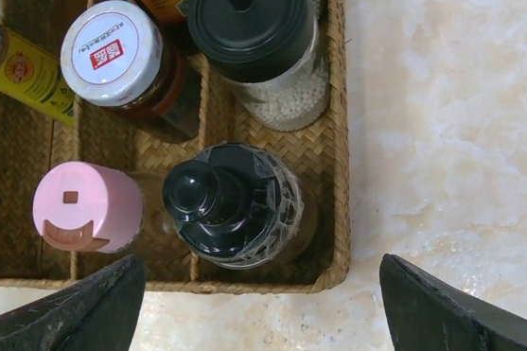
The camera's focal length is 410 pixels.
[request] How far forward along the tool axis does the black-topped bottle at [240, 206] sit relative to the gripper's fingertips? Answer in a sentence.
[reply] Projected onto the approach axis, the distance from the fingertips to the black-topped bottle at [240, 206] comes to 3.5 cm.
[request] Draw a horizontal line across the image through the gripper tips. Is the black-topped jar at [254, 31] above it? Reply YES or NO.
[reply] YES.
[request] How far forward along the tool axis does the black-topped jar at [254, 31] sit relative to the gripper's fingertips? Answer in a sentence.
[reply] Projected onto the approach axis, the distance from the fingertips to the black-topped jar at [254, 31] comes to 11.1 cm.
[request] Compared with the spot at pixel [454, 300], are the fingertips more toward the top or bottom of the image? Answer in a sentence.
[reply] The fingertips are closer to the top edge than the spot at pixel [454, 300].
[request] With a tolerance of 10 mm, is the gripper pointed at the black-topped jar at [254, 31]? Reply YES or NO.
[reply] NO
